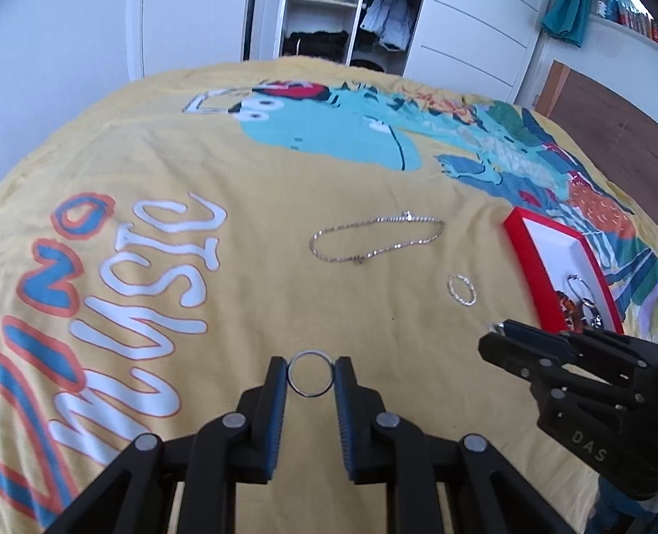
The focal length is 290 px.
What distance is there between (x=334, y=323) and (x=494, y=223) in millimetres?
309

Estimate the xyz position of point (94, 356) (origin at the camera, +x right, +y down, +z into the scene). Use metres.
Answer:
(-0.175, 0.064, 0.157)

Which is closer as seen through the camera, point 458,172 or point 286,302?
point 286,302

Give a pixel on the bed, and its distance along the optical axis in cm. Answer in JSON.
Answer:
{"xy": [230, 297], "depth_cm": 23.0}

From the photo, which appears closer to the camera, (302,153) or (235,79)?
(302,153)

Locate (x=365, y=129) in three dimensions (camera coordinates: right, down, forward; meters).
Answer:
(0.072, -0.267, 0.518)

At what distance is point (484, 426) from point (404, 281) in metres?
0.157

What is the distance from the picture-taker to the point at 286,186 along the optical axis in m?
0.344

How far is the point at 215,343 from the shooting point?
0.649 ft

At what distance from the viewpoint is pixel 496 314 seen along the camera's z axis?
27.8cm

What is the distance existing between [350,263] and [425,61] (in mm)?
1503

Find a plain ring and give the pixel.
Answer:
[311, 374]

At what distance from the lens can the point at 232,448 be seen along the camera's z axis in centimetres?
6.2

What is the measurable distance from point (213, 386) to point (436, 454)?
15.9cm

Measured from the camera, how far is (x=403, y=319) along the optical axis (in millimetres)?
251

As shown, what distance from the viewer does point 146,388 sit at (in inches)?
6.19

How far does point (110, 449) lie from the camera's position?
0.119m

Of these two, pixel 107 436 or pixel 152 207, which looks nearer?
pixel 107 436

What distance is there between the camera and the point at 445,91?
1.006 metres
